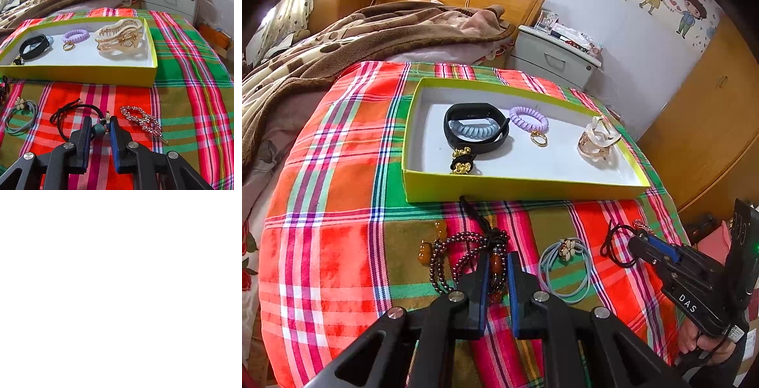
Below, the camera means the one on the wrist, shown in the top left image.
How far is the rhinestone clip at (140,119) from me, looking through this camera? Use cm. approx. 13.0 cm
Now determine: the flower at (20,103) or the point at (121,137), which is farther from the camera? the flower at (20,103)
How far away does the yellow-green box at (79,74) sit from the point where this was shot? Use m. approx. 0.149 m
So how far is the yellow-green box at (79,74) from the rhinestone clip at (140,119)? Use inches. approx. 3.4 in
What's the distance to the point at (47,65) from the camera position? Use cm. approx. 13.9 cm
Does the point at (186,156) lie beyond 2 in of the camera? yes
